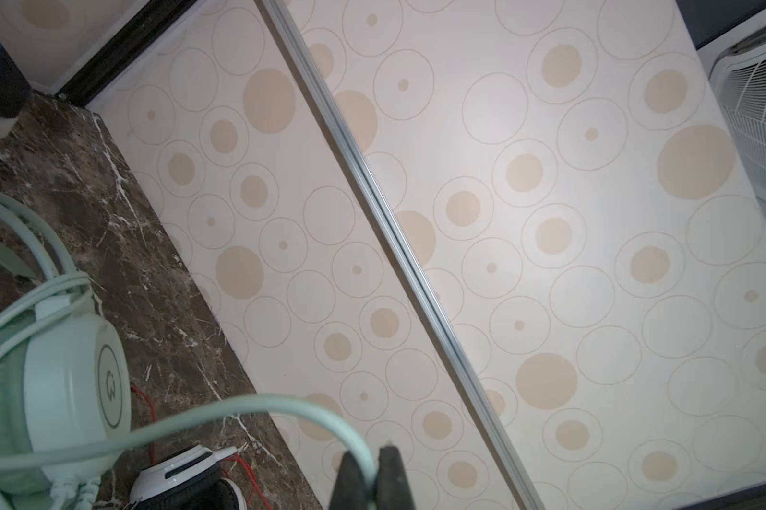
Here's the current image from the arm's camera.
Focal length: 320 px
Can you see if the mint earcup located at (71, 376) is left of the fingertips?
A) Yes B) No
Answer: A
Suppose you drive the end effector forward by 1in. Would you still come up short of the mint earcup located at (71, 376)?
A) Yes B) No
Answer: A
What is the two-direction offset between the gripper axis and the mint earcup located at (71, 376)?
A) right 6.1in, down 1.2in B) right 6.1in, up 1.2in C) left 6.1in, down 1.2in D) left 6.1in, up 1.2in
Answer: C
